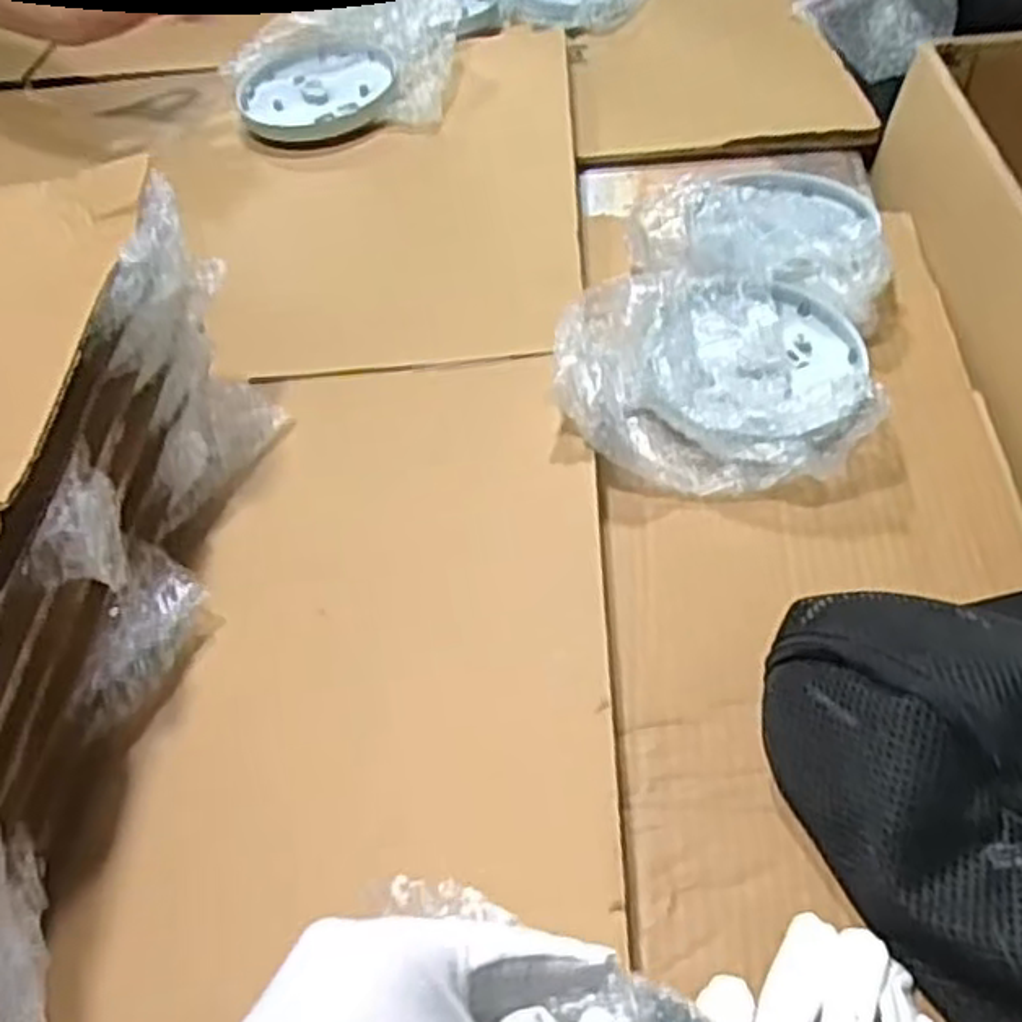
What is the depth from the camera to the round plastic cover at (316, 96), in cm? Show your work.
Opposite edges: (237, 105), (396, 84)
Physical span across the view ≈ 13.6 cm
Apparent span = sqrt((396 - 237)^2 + (105 - 84)^2) = 160 px
Focal length ≈ 990 px
Depth = focal length * physical span / apparent span = 990 * 13.6 / 160 = 84.2 cm
